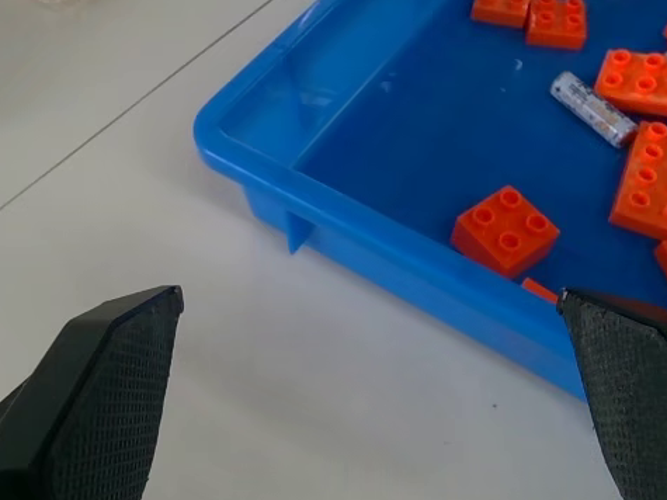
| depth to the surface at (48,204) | 10.0 in |
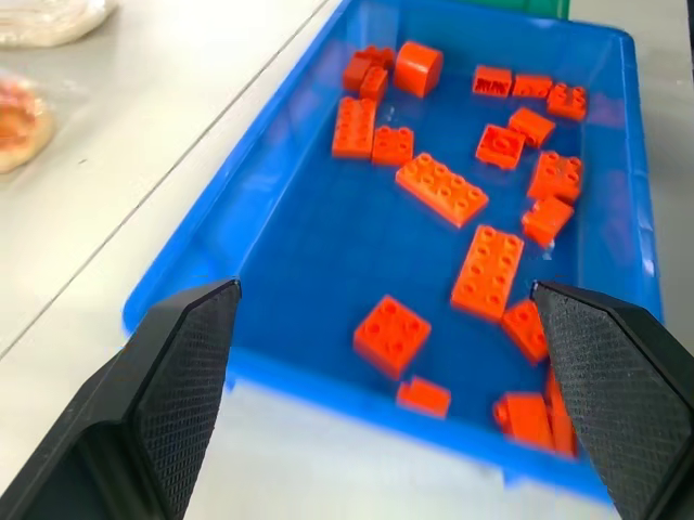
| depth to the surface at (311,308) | 9.7 in |
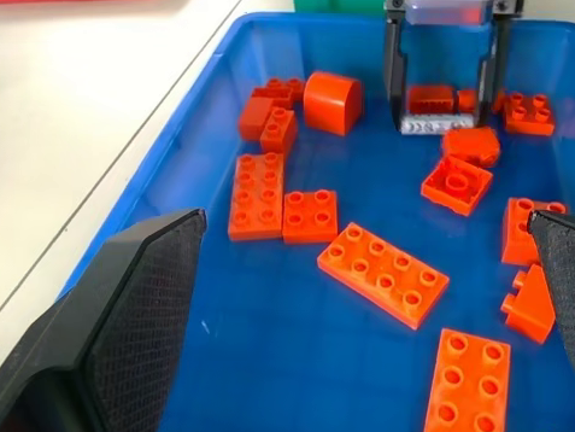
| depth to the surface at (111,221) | 8.3 in |
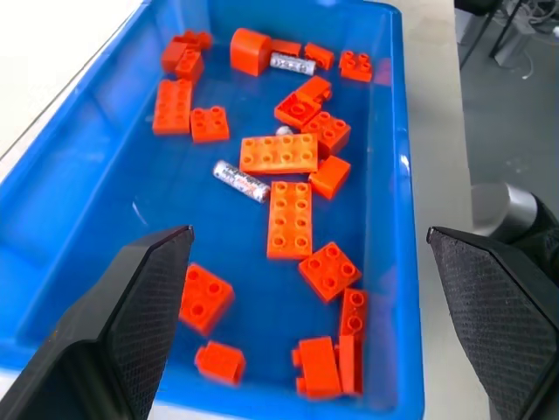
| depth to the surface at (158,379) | 2.9 in |
